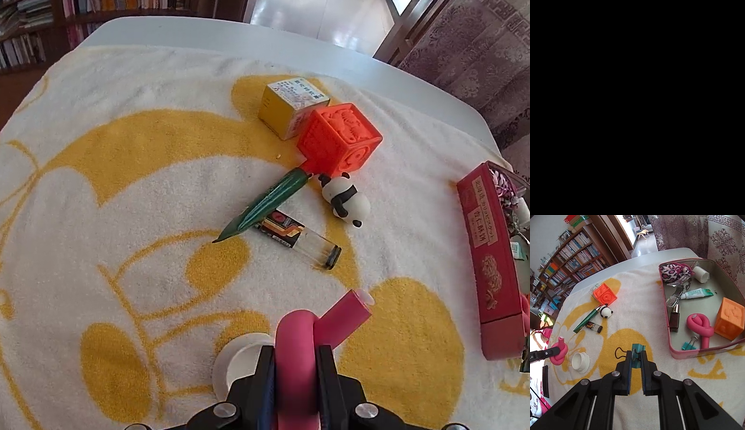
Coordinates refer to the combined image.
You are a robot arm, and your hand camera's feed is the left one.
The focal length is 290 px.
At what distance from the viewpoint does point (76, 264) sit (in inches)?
7.81

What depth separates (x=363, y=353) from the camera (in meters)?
0.204

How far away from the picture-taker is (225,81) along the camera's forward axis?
13.12 inches

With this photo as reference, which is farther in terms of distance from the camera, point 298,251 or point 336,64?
point 336,64

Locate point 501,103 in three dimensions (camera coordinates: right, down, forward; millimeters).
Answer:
(486, -279, 453)

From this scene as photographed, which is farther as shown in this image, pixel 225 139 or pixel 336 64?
pixel 336 64

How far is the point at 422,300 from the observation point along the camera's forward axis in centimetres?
23.9

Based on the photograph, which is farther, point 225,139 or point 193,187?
point 225,139

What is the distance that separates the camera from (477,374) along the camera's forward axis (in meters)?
0.209

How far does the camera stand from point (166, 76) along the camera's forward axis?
323 millimetres

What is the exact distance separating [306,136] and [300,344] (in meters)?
0.224

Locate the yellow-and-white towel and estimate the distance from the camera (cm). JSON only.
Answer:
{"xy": [102, 171], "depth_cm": 24.3}

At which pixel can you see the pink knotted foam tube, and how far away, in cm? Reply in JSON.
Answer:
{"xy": [298, 366], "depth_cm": 9.2}

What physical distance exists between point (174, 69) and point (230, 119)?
12.2 centimetres

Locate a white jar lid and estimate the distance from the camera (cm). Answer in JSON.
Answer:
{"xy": [236, 362], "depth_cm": 16.7}

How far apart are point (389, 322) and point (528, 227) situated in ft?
1.023

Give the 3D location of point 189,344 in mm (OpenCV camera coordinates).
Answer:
(-55, 88, 186)

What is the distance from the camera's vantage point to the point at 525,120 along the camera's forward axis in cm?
53.0

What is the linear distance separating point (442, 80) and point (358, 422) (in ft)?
2.204

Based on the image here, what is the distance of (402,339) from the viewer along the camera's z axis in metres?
0.216
